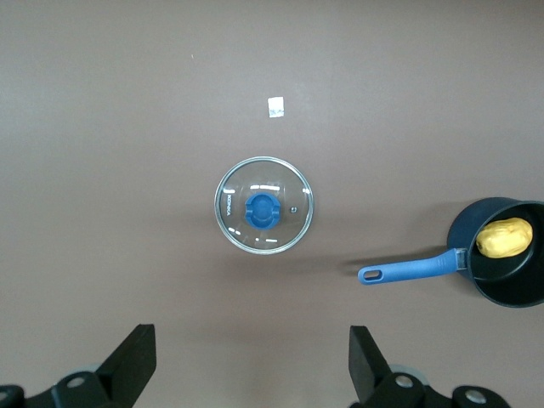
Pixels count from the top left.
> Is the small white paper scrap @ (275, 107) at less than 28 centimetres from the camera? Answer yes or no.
no
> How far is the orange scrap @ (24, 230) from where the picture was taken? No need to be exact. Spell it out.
not in view
